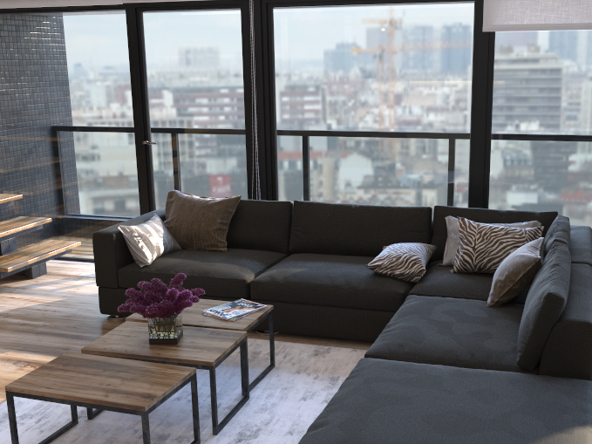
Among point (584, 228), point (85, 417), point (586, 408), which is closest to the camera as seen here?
point (586, 408)

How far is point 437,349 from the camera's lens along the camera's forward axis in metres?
3.39

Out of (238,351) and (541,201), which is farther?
(541,201)

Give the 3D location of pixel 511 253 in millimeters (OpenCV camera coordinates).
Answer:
(1245, 181, 4406)

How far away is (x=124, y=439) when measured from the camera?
342 centimetres

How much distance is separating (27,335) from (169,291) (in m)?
1.74

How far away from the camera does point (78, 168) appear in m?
6.44

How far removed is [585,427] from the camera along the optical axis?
8.70 feet

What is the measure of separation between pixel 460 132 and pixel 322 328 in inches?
70.1

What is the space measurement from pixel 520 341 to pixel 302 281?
1.63m

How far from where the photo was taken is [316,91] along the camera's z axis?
5631 mm

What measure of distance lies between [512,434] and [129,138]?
4.41 m

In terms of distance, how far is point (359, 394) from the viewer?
2937mm

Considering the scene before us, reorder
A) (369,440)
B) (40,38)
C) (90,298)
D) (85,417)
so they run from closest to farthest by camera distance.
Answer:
(369,440)
(85,417)
(90,298)
(40,38)

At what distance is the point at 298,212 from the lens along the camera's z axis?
525 cm

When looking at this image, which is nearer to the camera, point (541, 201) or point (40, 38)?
point (541, 201)

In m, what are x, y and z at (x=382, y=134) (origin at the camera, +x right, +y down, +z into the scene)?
(0.62, -0.62, 5.52)

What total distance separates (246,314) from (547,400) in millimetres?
1657

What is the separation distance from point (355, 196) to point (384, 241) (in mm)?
758

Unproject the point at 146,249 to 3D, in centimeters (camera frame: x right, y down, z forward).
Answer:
(-95, 18, 497)

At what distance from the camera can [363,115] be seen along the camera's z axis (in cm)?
554

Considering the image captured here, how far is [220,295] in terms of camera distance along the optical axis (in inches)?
186

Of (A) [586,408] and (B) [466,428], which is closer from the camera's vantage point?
(B) [466,428]
